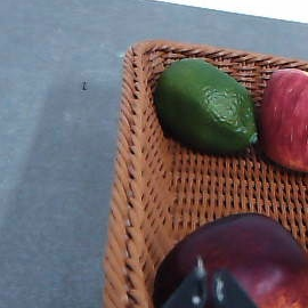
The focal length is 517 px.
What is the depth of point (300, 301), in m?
0.208
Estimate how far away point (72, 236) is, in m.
0.297
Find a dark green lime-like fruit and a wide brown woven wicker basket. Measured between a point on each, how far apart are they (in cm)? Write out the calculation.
Dark green lime-like fruit: at (204, 105), depth ≈ 34.8 cm
Wide brown woven wicker basket: at (136, 232), depth ≈ 21.4 cm
Offset across the image ≈ 7.2 cm
Depth offset = 34.8 - 21.4 = 13.4 cm
Total distance = √(offset across the image² + depth offset²) = √(7.2² + 13.4²) = 15.2 cm
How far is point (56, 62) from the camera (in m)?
0.483
